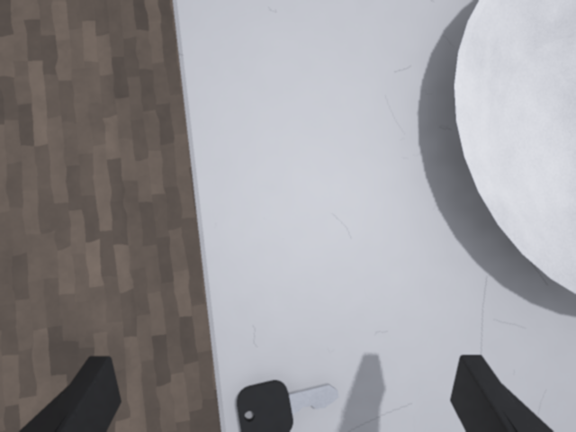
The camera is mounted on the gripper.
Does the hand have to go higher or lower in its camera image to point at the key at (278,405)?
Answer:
down
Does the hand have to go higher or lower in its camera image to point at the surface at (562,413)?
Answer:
down
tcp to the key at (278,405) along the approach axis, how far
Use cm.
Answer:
2.4
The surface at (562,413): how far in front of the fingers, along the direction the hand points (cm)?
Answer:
3.5
